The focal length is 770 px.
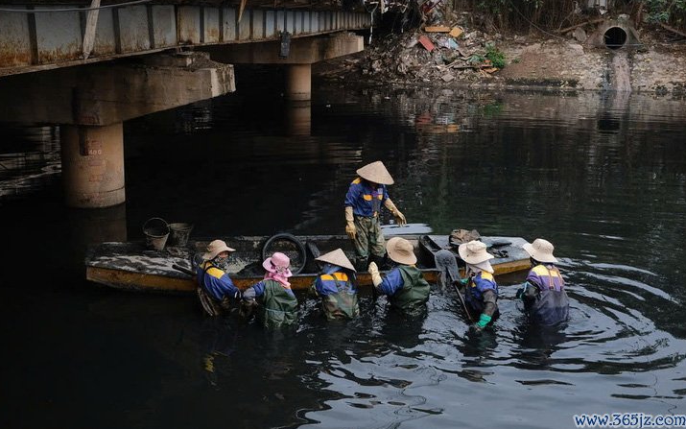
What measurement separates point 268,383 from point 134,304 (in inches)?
121

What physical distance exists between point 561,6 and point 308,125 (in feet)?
71.9

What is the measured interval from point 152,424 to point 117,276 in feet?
12.2

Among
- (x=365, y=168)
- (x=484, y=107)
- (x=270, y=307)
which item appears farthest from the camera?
(x=484, y=107)

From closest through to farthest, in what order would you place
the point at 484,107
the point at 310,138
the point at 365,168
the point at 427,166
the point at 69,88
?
the point at 365,168 < the point at 69,88 < the point at 427,166 < the point at 310,138 < the point at 484,107

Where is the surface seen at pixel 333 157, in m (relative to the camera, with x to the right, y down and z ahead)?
(-0.28, -1.63, 22.32)

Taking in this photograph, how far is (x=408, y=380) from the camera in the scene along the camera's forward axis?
8708 millimetres

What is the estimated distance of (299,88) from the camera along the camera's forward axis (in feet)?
113

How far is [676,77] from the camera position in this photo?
3934cm

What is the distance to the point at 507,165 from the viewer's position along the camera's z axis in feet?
70.5

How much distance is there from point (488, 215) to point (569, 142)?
10390mm

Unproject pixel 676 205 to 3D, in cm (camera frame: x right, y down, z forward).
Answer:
(738, -19, 1708)

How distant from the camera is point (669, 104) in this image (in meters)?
35.6

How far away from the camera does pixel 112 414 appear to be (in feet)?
25.8

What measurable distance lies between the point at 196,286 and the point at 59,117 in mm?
5935

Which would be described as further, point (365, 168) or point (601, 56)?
point (601, 56)

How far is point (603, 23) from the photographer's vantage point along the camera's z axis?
139 ft

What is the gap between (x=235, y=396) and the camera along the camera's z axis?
8.27 metres

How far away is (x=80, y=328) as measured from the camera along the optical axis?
32.8ft

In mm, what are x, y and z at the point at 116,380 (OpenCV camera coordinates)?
(-2514, 1843, 8581)

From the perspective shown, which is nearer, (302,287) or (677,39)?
(302,287)

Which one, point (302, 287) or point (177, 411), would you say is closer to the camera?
point (177, 411)

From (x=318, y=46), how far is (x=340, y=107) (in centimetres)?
276
